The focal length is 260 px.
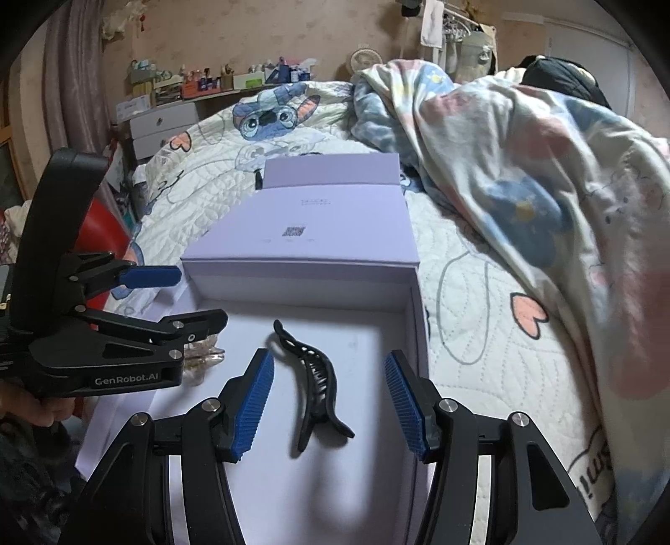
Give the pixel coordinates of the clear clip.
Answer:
(205, 354)

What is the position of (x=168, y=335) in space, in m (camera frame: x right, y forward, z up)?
(-0.089, 0.119, -0.027)

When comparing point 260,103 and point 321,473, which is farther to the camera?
point 260,103

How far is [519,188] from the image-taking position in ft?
0.824

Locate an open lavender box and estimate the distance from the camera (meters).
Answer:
[302, 285], 0.222 meters

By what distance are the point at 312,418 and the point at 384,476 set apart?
63mm

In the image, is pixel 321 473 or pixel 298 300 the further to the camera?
pixel 298 300

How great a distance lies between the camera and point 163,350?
10.5cm

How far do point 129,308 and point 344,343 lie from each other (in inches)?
9.68

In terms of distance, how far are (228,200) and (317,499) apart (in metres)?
0.411

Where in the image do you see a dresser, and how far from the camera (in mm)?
(163, 126), 959 mm

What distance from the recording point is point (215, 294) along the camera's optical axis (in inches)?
9.85

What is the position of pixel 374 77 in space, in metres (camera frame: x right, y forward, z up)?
(0.118, 0.520, 0.561)

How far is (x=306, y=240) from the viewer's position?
0.225 m

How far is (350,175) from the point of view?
0.373 m

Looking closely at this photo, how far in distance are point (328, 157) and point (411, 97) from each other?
1.053 ft

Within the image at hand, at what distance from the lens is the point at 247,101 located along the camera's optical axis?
0.514 m

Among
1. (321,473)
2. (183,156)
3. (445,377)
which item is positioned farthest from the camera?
(183,156)

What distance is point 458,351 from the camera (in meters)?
0.194

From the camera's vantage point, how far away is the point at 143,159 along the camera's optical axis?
3.413 ft
